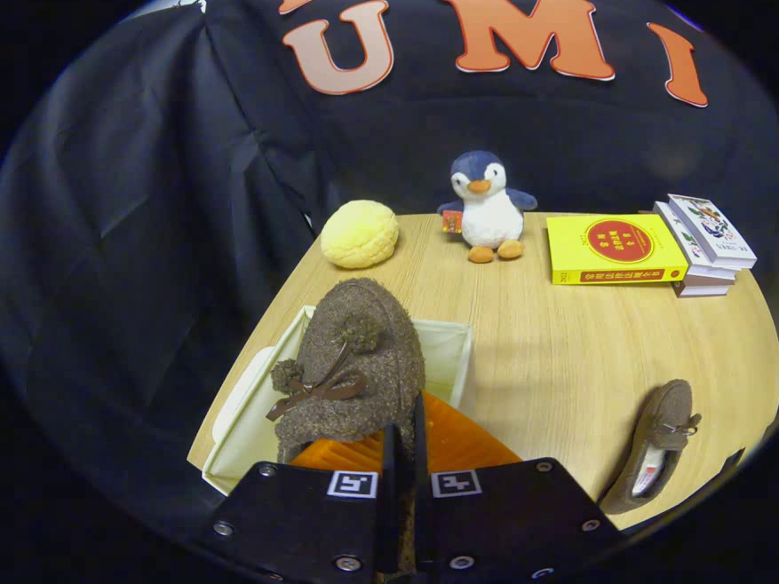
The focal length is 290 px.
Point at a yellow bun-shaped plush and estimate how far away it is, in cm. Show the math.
Location: (359, 234)
Endpoints: (321, 234), (398, 234)
Size in pixels = 398 - 321 = 77 px
Actual size ≈ 15.2 cm
Depth = focal length · actual size / size in pixels = 290 · 15.2 / 77 = 57.2 cm
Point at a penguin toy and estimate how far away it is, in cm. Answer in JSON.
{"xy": [487, 209], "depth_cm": 49.6}
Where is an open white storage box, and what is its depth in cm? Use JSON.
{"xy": [450, 350], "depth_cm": 27.0}
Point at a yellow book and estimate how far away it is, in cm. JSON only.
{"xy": [613, 250], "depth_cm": 41.8}
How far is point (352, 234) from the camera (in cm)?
53.3
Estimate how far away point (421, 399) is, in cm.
12.2
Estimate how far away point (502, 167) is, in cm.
46.5
